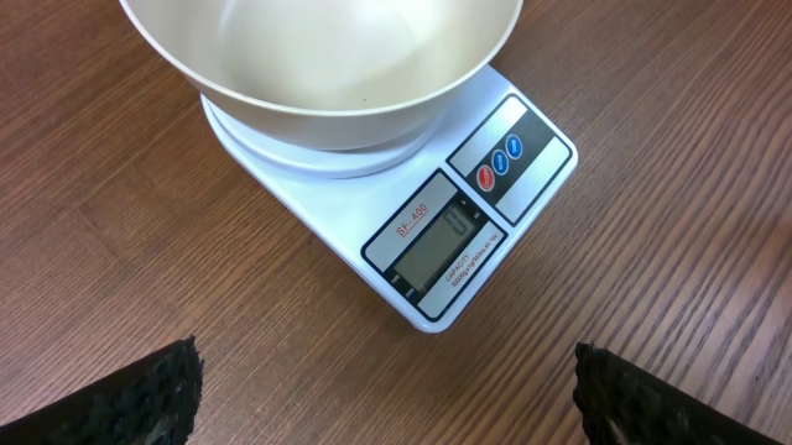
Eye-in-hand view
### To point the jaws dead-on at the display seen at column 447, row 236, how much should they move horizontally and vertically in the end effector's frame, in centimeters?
right by 2.9cm, down by 3.2cm

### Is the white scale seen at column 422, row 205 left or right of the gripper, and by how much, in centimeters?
right by 1.5cm

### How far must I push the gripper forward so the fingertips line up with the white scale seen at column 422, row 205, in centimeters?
13.4cm

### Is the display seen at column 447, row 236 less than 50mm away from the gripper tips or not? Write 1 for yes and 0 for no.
0

